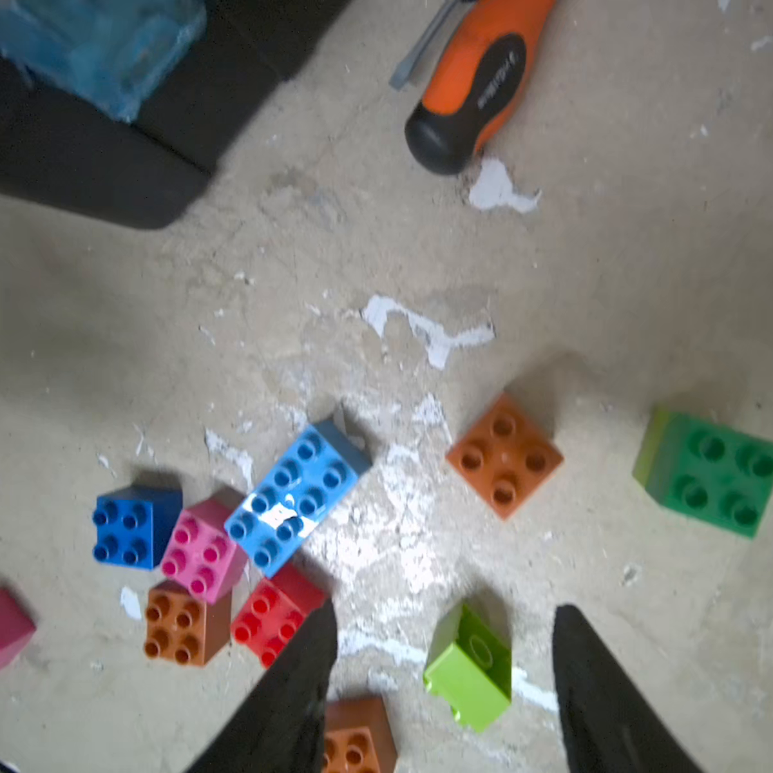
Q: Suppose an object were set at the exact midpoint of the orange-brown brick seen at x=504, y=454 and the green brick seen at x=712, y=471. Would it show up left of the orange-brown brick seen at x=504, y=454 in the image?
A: no
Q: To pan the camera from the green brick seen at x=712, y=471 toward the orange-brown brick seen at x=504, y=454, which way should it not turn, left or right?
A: right
